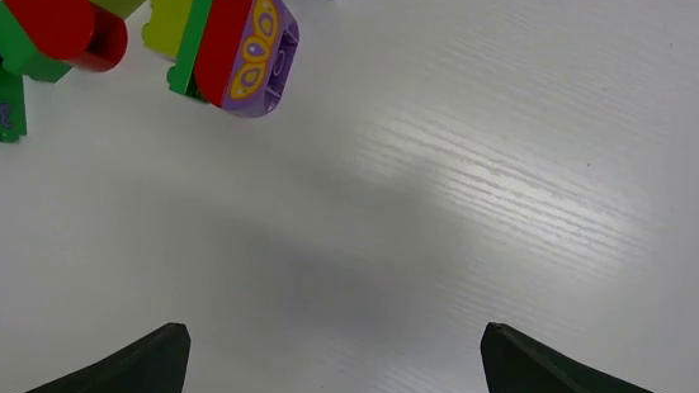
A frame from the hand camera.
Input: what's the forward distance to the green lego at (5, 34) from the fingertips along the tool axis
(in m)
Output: 0.180 m
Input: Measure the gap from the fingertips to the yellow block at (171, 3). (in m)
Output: 0.195 m
